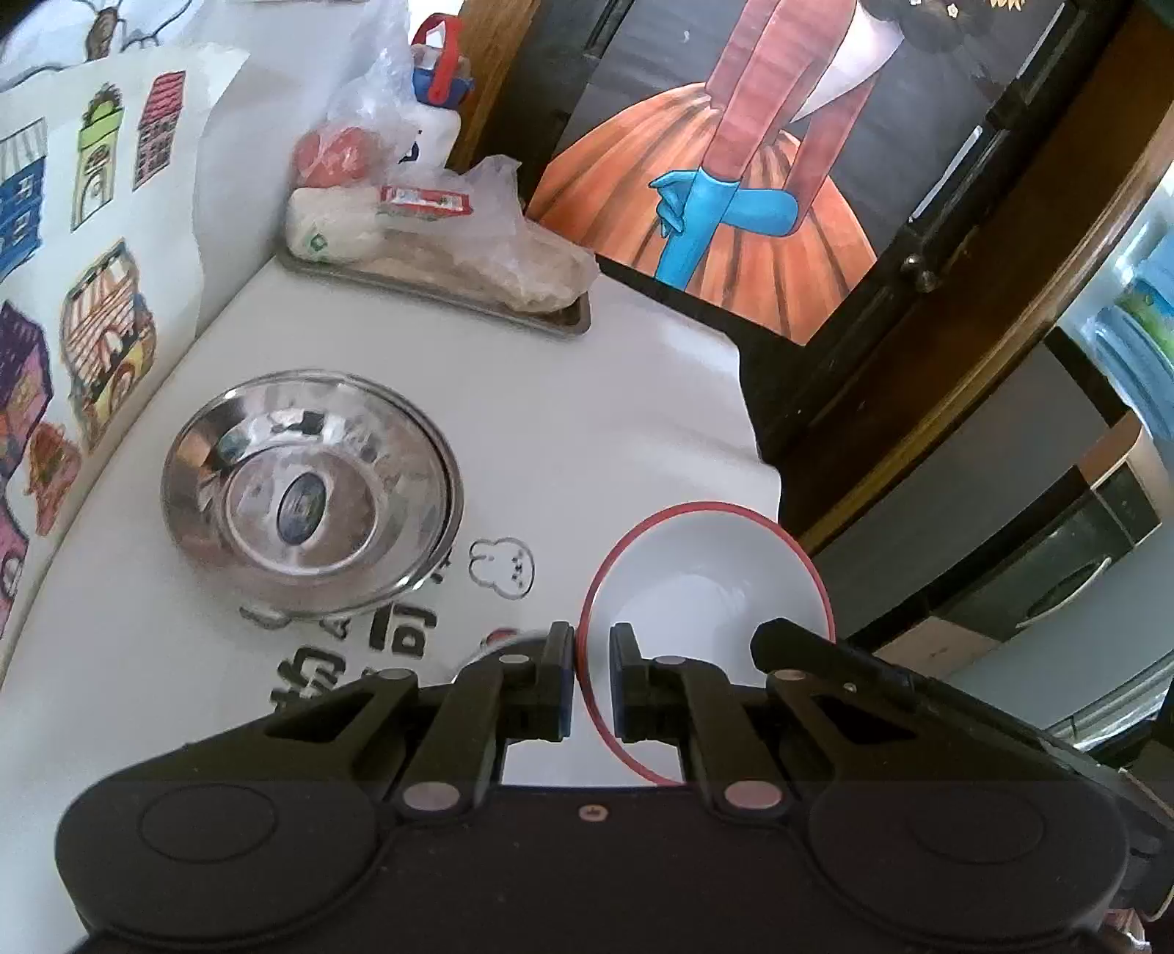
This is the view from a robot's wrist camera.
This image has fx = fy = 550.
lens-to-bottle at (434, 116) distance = 405 mm
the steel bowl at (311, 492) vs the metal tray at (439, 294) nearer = The steel bowl
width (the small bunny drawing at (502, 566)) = 40 mm
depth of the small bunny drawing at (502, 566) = 321 mm
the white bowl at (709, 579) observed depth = 178 mm
